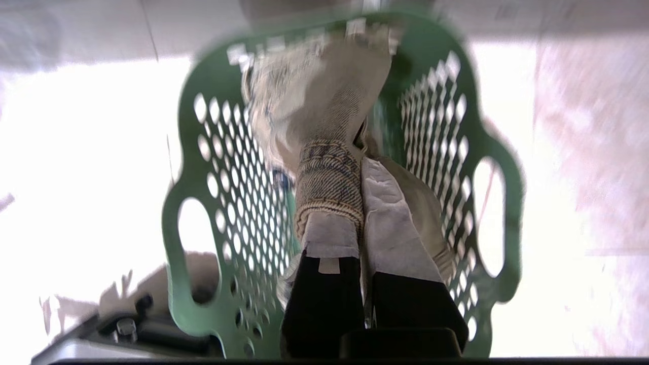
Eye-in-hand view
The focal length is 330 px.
What's the spatial distance between point x=571, y=84 and point x=455, y=122 in inches? Use a full sentence. A straight line from point x=571, y=84 to point x=455, y=122 would be 14.4 inches long.
For this image, determine the depth of point x=137, y=38. (in inches) Use a full sentence. Seen from the camera, point x=137, y=38 lies at a depth of 23.3 inches.
Point x=615, y=270 and point x=50, y=146: distance in inches? Use a full sentence. A straight line from point x=615, y=270 to point x=50, y=146 would be 43.4 inches long.
Assess if point x=455, y=122 is at a larger distance from the camera than point x=43, y=179. Reply YES or NO. NO
What depth does the camera see point x=571, y=84 at in inches? Tell me briefly. Judging by eye, point x=571, y=84 is 21.0 inches from the camera.
Please tell me the depth of point x=50, y=146 as seen from the camera. (in inches) Tell me briefly. The z-distance from the camera to point x=50, y=146 is 25.0 inches.
